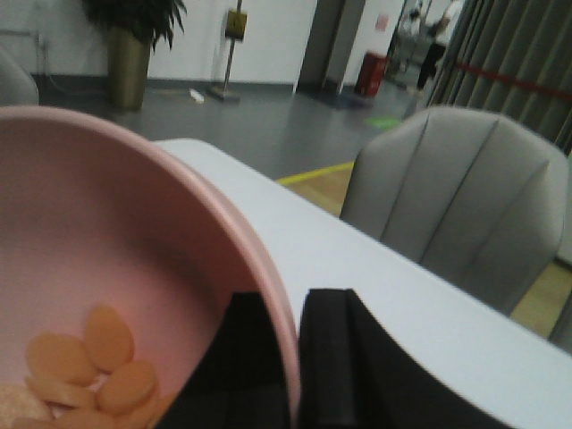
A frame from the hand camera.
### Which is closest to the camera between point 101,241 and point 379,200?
point 101,241

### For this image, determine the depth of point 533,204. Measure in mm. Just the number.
939

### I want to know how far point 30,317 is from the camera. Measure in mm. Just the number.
154

